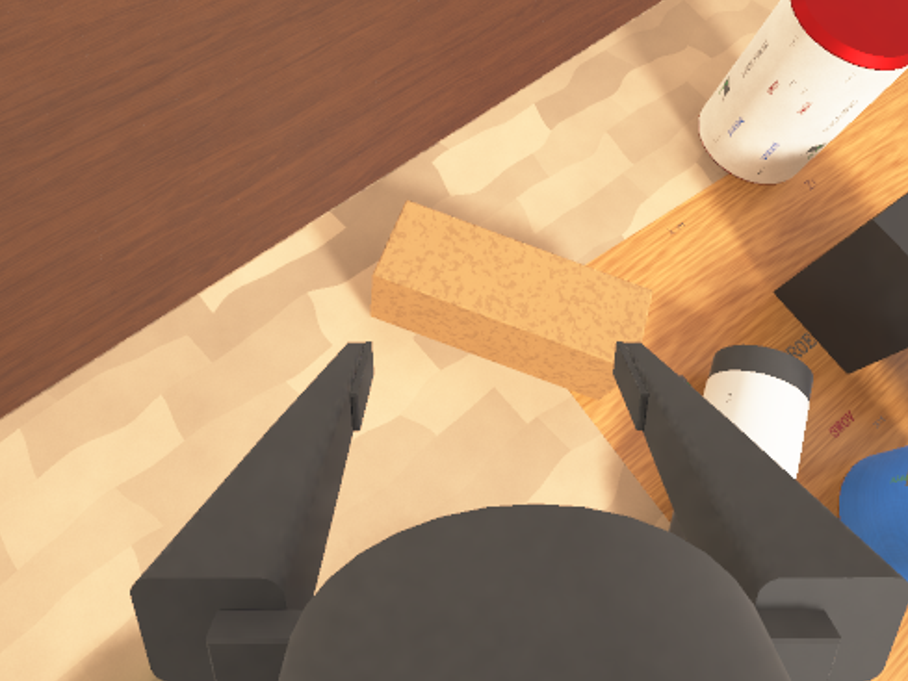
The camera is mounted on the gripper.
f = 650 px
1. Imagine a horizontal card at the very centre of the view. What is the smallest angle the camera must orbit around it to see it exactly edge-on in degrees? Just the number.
68
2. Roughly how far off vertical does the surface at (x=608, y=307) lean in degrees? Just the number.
90
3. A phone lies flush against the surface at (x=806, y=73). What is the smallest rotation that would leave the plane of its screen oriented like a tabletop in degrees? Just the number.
90
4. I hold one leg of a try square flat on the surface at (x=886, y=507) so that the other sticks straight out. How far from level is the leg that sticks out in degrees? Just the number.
0
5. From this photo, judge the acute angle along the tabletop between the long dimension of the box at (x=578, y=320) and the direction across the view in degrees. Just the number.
19
